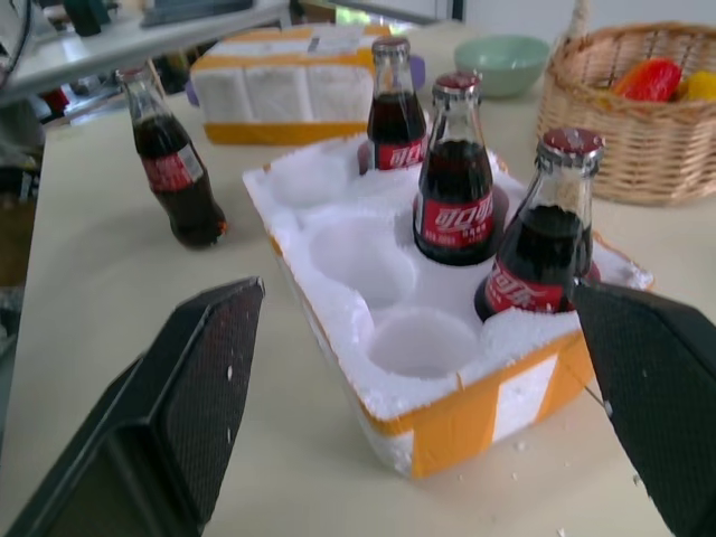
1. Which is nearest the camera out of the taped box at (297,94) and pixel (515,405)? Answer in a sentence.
Checking the taped box at (297,94) against pixel (515,405), the one with less depth is pixel (515,405).
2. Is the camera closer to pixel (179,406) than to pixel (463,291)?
yes
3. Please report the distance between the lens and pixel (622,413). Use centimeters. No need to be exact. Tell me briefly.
Pixel (622,413) lies at roughly 8 cm from the camera.
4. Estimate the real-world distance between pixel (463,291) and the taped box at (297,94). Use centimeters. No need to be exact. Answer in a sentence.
Pixel (463,291) and the taped box at (297,94) sit about 37 cm from each other.
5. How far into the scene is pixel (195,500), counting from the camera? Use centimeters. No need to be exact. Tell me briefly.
The camera's distance to pixel (195,500) comes out to 6 cm.
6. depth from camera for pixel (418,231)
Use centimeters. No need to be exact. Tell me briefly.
The photo places pixel (418,231) at a depth of 31 cm.
